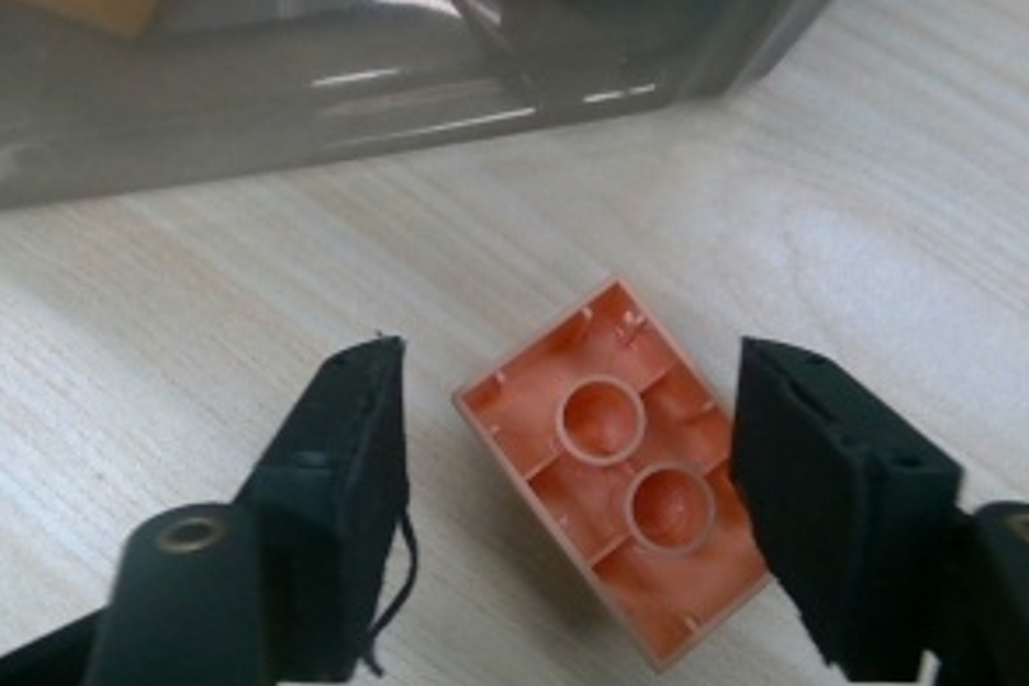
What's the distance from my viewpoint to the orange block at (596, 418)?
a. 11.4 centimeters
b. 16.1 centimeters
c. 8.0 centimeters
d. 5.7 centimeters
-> a
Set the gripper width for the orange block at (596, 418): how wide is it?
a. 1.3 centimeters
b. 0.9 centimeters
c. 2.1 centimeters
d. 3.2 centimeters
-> d
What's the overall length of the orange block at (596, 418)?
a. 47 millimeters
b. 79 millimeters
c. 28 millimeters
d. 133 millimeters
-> a
